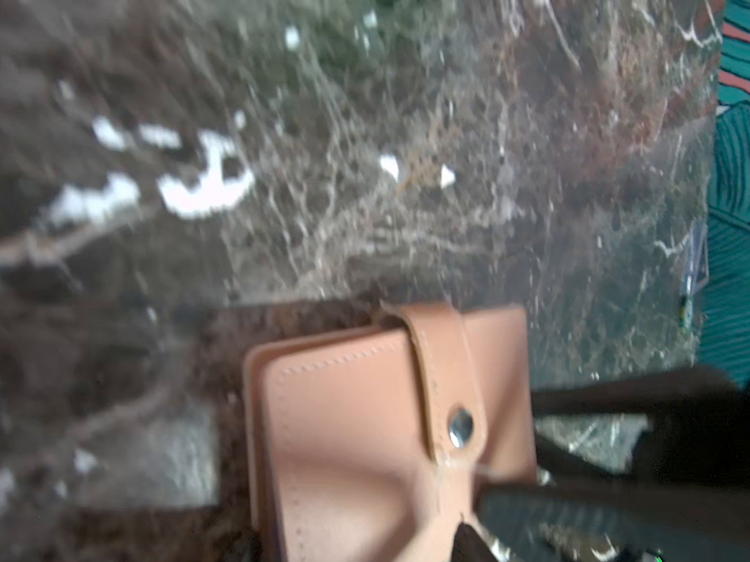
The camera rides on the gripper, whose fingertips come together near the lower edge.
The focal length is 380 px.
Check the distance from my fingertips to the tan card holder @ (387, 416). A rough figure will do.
3cm.
